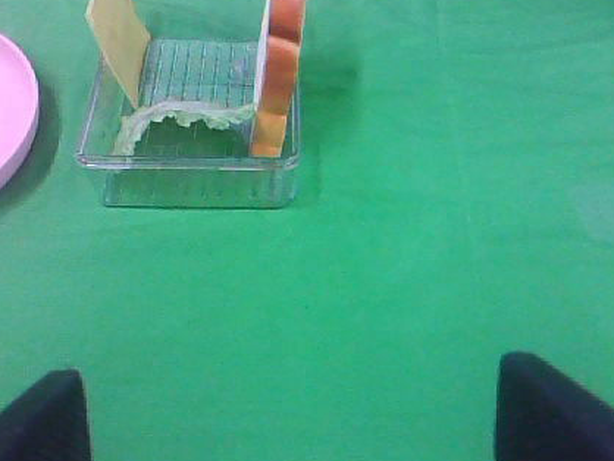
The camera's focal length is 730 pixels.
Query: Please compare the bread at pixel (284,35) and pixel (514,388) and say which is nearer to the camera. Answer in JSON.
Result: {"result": "pixel (514,388)"}
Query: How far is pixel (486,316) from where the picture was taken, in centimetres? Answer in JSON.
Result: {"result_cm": 41.7}
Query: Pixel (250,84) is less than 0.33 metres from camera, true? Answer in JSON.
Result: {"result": false}
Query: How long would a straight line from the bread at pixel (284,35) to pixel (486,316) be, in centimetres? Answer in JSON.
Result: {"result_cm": 19.5}
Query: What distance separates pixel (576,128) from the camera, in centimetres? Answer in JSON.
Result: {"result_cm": 52.0}
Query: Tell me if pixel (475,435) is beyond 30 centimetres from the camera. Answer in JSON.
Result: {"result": true}
